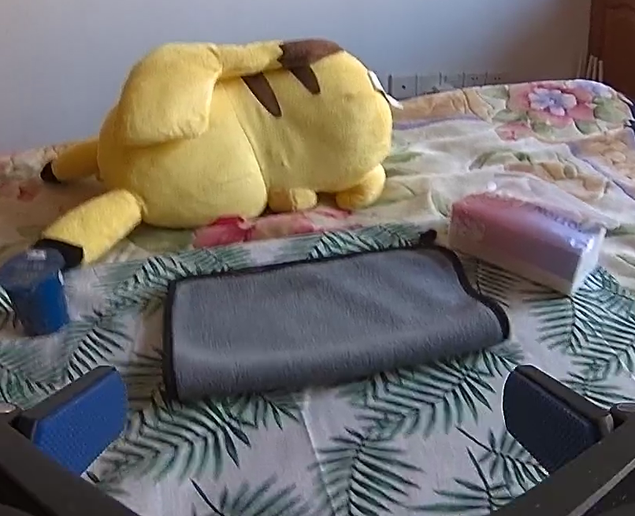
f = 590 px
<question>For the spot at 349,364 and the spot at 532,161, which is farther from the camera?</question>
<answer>spot at 532,161</answer>
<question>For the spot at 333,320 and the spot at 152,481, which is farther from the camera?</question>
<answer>spot at 333,320</answer>
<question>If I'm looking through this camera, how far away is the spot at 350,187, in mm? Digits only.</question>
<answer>770</answer>
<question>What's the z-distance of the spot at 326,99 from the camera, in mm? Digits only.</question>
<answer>711</answer>
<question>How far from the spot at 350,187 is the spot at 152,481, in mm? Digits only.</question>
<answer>494</answer>
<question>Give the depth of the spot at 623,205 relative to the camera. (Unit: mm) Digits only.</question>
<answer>748</answer>
